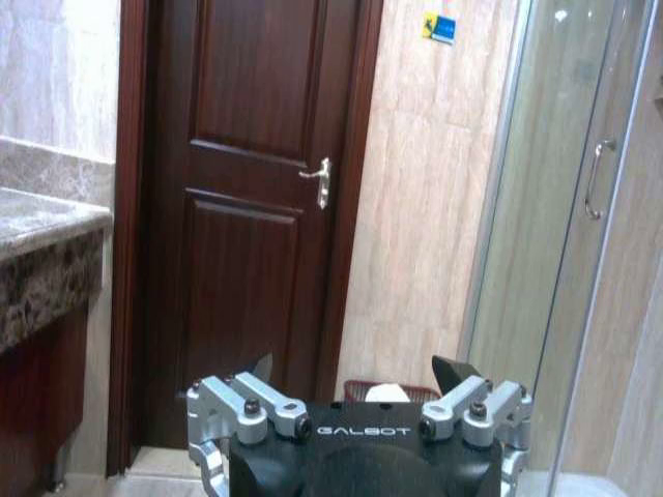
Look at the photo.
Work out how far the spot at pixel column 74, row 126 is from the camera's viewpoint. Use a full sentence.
The distance from the camera to the spot at pixel column 74, row 126 is 1142 mm.
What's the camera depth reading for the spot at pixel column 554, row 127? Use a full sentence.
The spot at pixel column 554, row 127 lies at roughly 1100 mm from the camera.
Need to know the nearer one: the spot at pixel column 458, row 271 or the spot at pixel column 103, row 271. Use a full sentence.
Comparing the spot at pixel column 458, row 271 and the spot at pixel column 103, row 271, the smaller distance from the camera belongs to the spot at pixel column 103, row 271.
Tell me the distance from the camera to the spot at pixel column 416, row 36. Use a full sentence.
The camera is separated from the spot at pixel column 416, row 36 by 1250 mm.
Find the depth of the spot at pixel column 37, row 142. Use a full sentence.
The photo places the spot at pixel column 37, row 142 at a depth of 1131 mm.
